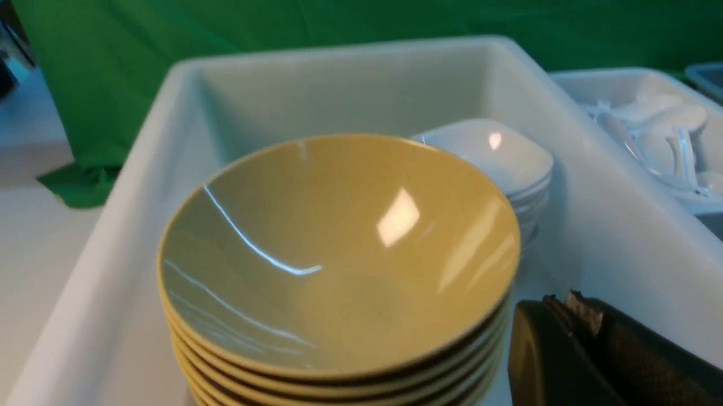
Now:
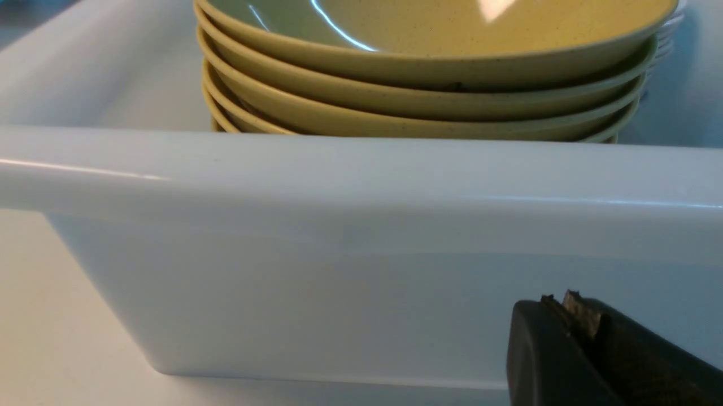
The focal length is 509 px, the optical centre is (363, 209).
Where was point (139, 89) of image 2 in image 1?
[124, 344]
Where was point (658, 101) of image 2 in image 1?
[545, 228]
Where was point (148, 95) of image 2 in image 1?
[130, 343]
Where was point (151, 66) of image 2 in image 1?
[130, 316]
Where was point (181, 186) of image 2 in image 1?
out of view
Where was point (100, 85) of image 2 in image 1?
[97, 366]
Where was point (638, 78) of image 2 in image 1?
[493, 312]
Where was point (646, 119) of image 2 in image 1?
[539, 241]
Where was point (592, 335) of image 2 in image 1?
on the gripper
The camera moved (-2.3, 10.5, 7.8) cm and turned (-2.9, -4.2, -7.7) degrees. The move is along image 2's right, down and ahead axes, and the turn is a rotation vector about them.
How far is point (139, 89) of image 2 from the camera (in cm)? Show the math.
In image 1: (124, 344)
Lens distortion: small
Without the rotation = (124, 344) rotated by (2.9, 4.2, 7.7) degrees = (157, 284)
Shift in y = 284 − 89 = 195 px
Pixels from centre = 284 − 209 = 75 px
Depth = (focal length × move down − pixels from centre × move ahead) / shift = (509 × 10.5 − 75 × 7.8) / 195 = (5344.5 − 585) / 195 = 4759.5 / 195 = 24.4 cm
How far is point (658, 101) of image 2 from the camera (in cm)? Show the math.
In image 1: (545, 228)
Lens distortion: small
Without the rotation = (545, 228) rotated by (2.9, 4.2, 7.7) degrees = (585, 230)
Shift in y = 230 − 101 = 129 px
Pixels from centre = 230 − 209 = 21 px
Depth = (focal length × move down − pixels from centre × move ahead) / shift = (509 × 10.5 − 21 × 7.8) / 129 = (5344.5 − 163.8) / 129 = 5180.7 / 129 = 40.2 cm
